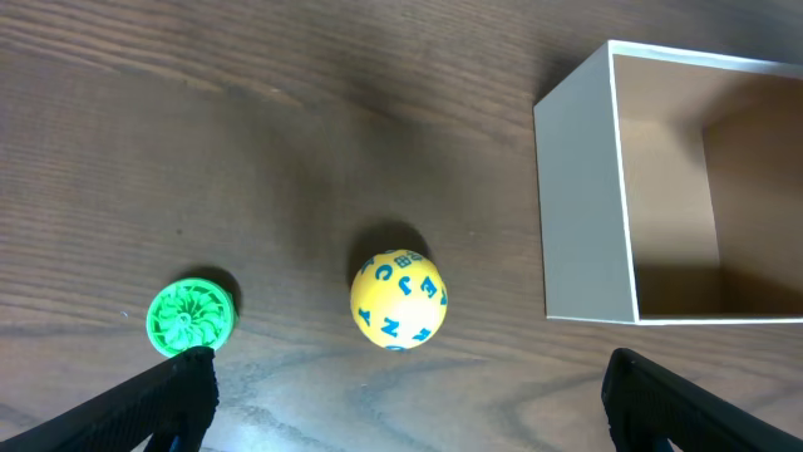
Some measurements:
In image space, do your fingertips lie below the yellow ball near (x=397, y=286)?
yes
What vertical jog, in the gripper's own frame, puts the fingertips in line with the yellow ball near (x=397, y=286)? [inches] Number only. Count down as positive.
2.8
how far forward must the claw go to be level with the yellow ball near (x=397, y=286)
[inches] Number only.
5.5
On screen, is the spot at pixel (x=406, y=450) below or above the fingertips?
below
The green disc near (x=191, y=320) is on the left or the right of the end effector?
left
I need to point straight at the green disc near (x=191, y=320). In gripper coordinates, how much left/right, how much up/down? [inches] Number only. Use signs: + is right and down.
-5.3, 3.7
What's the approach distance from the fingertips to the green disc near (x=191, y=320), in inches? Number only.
5.2
